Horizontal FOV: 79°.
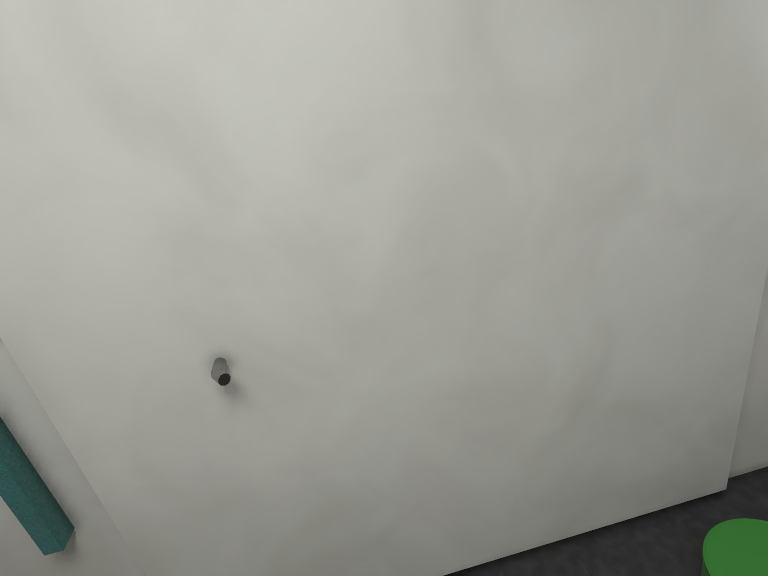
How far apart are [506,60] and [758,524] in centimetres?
144.5

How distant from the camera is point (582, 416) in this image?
54.95 inches

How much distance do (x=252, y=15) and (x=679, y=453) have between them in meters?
1.75

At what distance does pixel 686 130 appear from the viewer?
109.4 centimetres

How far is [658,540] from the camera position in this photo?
156.7cm

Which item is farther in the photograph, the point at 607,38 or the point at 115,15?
the point at 607,38

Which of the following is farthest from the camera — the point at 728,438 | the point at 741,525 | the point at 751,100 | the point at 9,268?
the point at 728,438

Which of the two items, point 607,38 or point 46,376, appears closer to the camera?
point 607,38

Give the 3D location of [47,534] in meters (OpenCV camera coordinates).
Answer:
(-0.858, 0.628, 1.186)

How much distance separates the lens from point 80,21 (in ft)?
2.65

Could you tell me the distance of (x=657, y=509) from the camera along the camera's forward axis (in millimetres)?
1639

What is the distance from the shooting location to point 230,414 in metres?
1.17

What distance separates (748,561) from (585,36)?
1394 mm

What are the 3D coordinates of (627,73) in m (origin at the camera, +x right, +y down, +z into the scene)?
(0.532, -0.468, 1.016)

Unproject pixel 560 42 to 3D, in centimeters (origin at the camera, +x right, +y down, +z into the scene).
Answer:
(36.6, -50.9, 96.5)

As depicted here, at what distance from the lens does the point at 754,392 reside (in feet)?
5.14

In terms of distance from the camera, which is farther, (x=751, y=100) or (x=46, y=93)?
(x=751, y=100)

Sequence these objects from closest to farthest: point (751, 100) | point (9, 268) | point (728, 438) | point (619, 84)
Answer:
point (9, 268) < point (619, 84) < point (751, 100) < point (728, 438)

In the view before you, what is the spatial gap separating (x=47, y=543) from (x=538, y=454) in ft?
4.48

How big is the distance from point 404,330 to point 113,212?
0.69m

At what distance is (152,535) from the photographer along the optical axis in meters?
1.27

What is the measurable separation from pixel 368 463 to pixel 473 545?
0.54 m

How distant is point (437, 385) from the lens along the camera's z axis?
1252mm
